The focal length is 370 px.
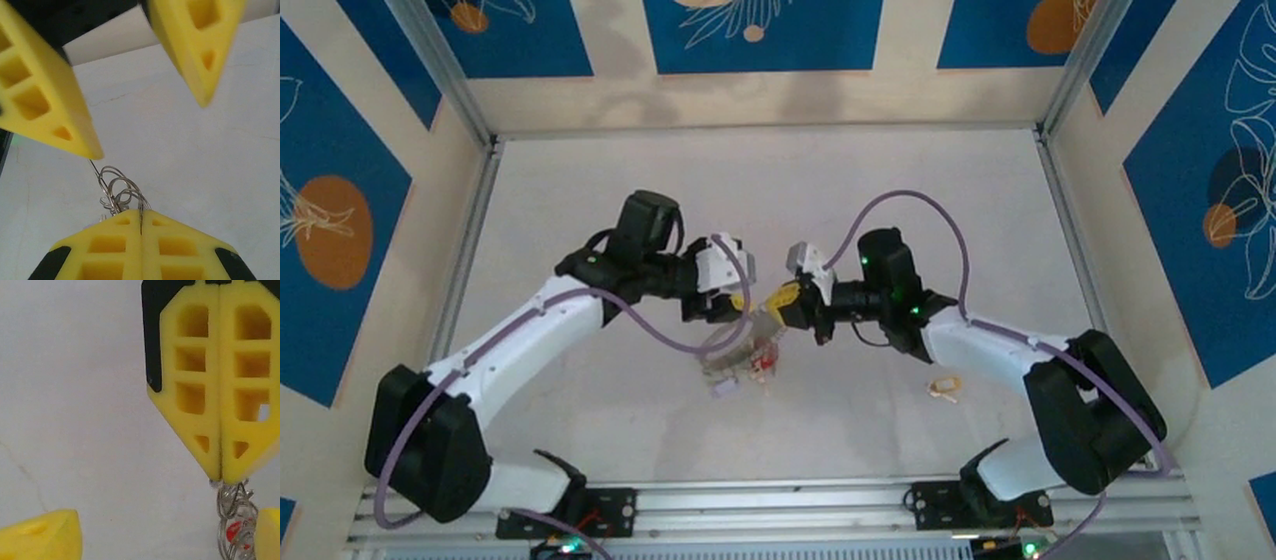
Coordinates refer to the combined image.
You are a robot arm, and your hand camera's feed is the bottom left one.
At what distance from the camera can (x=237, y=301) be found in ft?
0.334

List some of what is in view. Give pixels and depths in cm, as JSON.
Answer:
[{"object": "key", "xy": [235, 531], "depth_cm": 25.7}]

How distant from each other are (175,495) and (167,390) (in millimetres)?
180

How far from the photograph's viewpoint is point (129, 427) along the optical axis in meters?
0.321

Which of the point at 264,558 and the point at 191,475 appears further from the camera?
the point at 191,475

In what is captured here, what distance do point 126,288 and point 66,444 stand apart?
0.178 m

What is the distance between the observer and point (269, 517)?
0.277ft

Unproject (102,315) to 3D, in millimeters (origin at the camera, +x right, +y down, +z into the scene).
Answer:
(-39, -108, 381)

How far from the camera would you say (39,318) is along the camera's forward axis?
403 mm

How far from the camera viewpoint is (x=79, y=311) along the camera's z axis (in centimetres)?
39.1

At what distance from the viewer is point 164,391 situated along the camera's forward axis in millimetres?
121

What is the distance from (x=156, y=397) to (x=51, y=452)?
226mm

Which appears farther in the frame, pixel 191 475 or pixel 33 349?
pixel 33 349

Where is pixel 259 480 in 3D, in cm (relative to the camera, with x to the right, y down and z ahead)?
(8.8, 4.5, 27.3)

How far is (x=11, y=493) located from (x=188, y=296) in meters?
0.268

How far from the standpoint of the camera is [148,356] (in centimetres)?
12.1

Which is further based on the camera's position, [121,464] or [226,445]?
[121,464]

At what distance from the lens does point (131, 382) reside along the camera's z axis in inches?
13.31
